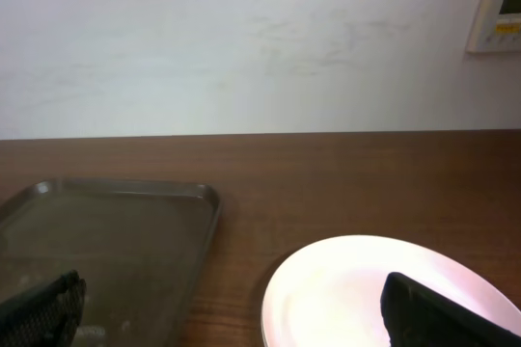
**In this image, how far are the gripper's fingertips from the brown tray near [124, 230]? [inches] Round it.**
13 in

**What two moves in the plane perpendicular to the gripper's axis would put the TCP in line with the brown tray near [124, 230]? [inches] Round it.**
left by 5 in and down by 6 in

